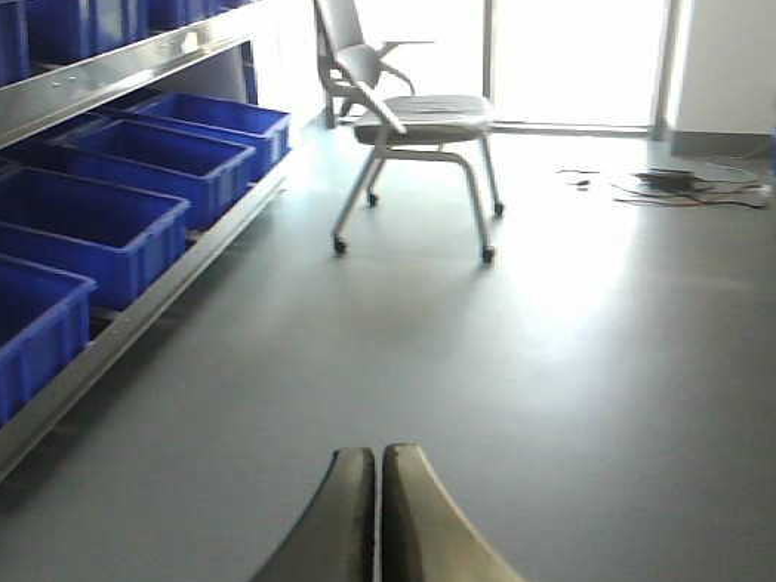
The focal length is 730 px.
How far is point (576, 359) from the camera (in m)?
1.91
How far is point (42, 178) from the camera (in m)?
2.02
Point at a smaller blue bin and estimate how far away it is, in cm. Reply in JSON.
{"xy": [139, 147], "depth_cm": 246.0}
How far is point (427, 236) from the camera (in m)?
2.66
